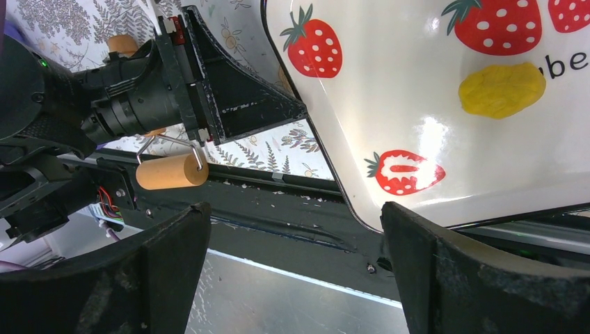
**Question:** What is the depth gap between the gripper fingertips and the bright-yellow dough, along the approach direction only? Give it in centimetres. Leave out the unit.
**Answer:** 8.5

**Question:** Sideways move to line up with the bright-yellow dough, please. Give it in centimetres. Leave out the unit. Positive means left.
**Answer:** -13.5

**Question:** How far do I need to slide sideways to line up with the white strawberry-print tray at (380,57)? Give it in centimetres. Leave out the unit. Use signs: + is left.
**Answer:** -6.8

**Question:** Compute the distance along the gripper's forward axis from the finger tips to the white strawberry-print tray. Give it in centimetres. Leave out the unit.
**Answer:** 14.7

